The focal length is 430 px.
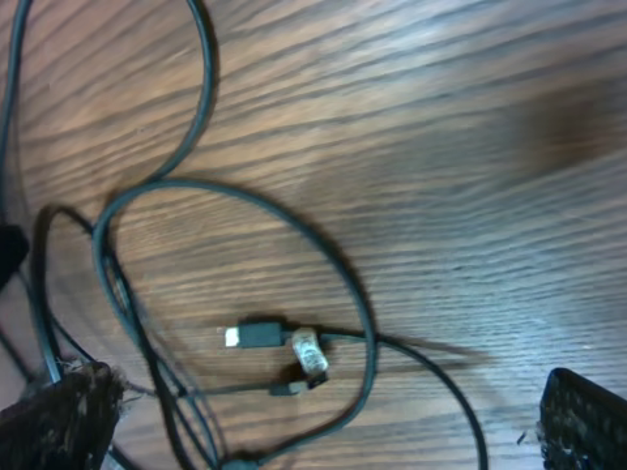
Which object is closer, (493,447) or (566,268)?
(566,268)

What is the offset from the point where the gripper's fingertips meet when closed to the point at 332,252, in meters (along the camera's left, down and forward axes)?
(-0.002, -0.027, 0.073)

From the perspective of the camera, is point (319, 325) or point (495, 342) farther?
point (319, 325)

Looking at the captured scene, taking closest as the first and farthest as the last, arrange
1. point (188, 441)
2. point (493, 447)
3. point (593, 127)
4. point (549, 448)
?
point (549, 448), point (593, 127), point (493, 447), point (188, 441)

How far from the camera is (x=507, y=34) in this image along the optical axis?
11.7 centimetres

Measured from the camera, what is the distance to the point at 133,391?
0.856ft

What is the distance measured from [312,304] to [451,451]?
0.091 m

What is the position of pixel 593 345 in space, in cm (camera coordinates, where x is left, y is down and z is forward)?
(-9.8, 3.9, 14.2)

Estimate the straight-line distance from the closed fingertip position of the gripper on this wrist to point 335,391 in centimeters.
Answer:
11.0

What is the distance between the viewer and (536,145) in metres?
0.125

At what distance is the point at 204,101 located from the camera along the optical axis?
0.162 meters

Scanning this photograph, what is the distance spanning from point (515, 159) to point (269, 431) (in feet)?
0.604

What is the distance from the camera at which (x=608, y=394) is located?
0.245ft

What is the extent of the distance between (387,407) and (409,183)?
0.348 ft

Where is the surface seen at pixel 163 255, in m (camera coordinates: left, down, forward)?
(0.070, 0.010, 0.205)

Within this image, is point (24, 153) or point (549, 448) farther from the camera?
point (24, 153)

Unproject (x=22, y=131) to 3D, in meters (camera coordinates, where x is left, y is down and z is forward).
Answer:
(0.137, -0.049, 0.207)

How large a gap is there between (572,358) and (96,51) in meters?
0.217

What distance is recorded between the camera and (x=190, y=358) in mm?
229

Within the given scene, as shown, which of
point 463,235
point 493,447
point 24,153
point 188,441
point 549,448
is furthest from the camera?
point 188,441

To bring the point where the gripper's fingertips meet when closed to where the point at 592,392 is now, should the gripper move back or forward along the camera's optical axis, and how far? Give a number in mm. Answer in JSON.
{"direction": "back", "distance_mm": 19}

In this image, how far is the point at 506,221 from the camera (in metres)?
0.137

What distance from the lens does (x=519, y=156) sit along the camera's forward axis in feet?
0.420

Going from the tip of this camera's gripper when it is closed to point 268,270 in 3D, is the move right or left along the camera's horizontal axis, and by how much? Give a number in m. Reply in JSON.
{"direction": "left", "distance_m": 0.025}

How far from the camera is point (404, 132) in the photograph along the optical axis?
139 millimetres

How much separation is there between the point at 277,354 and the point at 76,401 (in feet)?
0.414

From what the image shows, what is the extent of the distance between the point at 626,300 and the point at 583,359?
0.028 metres
